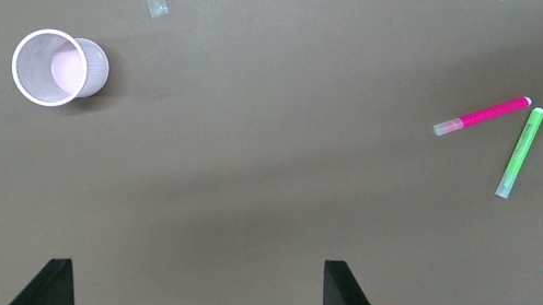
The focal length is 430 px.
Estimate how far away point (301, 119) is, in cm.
58.9
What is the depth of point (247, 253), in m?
0.609
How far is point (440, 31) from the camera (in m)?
0.571
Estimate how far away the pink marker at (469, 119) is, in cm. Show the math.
Physical size ~ 13.3 cm
Opposite edges: (435, 131), (530, 99)
Size in the image = sqrt((530 - 435)**2 + (131 - 99)**2) = 100 px
Distance from the camera = focal length * physical size / size in the image = 430 * 13.3 / 100 = 57.2 cm
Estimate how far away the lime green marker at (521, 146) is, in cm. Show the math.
Physical size ~ 13.0 cm
Opposite edges: (500, 195), (539, 109)
Size in the image = sqrt((539 - 500)**2 + (195 - 109)**2) = 94 px
Distance from the camera = focal length * physical size / size in the image = 430 * 13.0 / 94 = 59.5 cm
